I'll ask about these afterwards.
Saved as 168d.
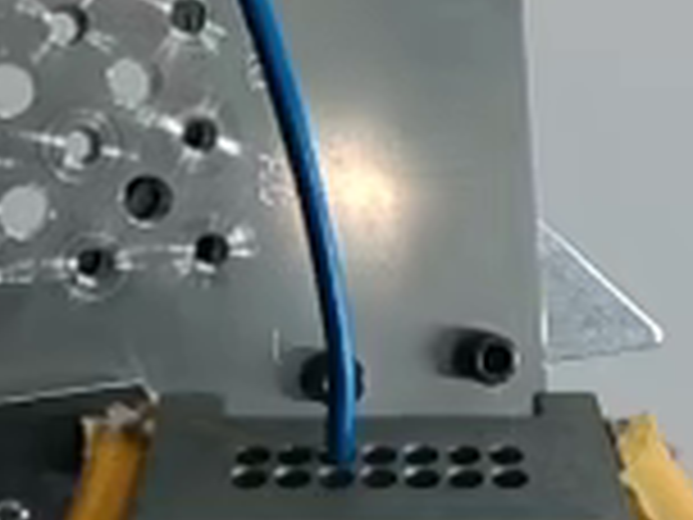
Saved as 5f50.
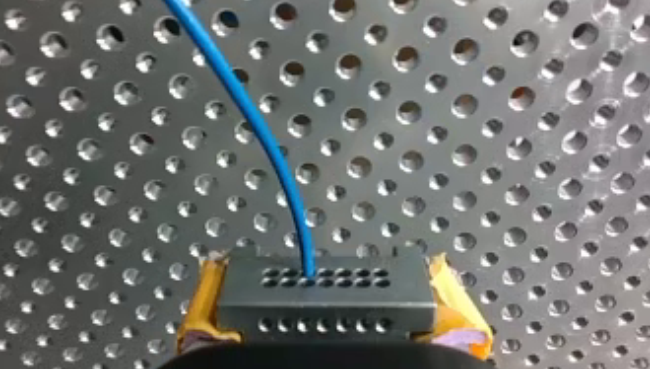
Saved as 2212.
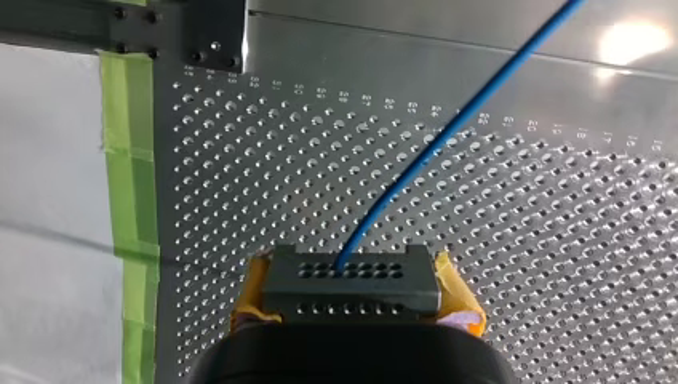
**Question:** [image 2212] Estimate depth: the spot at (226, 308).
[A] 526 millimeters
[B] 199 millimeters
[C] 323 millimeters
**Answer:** A

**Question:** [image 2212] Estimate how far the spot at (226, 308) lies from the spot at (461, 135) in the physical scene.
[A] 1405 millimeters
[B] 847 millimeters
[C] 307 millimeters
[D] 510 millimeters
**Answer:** C

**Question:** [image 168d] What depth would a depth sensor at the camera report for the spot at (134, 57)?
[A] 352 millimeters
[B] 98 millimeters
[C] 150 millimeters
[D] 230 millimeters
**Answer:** D

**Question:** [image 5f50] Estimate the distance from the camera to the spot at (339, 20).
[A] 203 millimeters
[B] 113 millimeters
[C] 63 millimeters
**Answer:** A

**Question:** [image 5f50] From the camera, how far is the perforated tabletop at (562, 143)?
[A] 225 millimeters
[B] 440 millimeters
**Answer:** A

